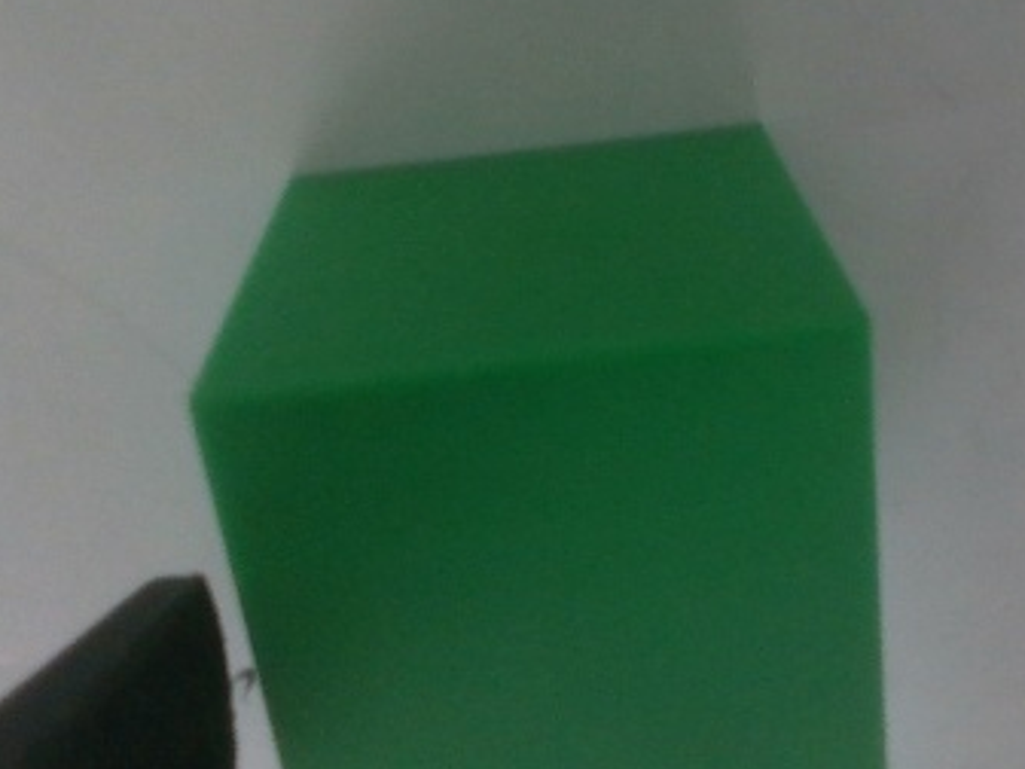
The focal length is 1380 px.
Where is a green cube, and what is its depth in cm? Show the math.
Position in the image: (535, 389)
Edges: (230, 546), (869, 474)
Size in pixels = √((869 − 230)² + (546 − 474)²) = 643 px
Physical size ≈ 4.9 cm
Depth = focal length × physical size ÷ size in pixels = 1380 × 4.9 ÷ 643 = 10.5 cm
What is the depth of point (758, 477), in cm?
10.5
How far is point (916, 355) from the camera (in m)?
0.153
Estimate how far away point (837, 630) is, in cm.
11.1
